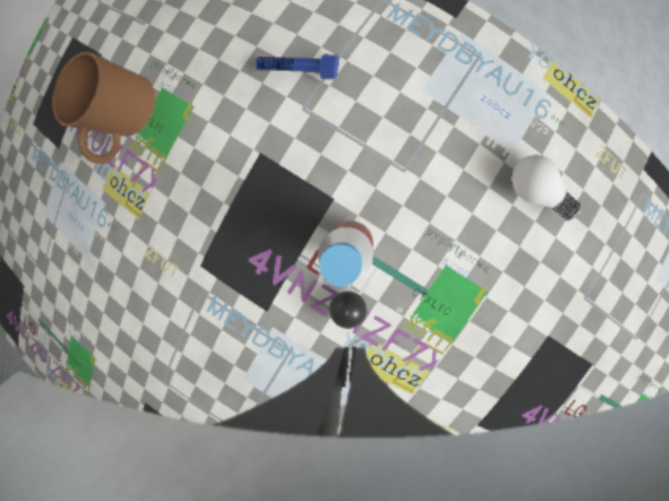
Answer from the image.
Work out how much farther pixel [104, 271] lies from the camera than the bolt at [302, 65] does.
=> The gap is 89 millimeters.
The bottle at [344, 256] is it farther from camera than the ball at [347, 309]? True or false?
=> false
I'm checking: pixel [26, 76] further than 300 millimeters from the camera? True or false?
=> true
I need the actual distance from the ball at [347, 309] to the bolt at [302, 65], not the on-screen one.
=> Somewhere around 250 millimeters.
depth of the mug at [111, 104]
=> Around 300 millimeters.
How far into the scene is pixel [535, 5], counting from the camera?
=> Close to 805 millimeters.
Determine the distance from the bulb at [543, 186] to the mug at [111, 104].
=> ~442 millimeters
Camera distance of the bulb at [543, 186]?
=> Looks like 290 millimeters.
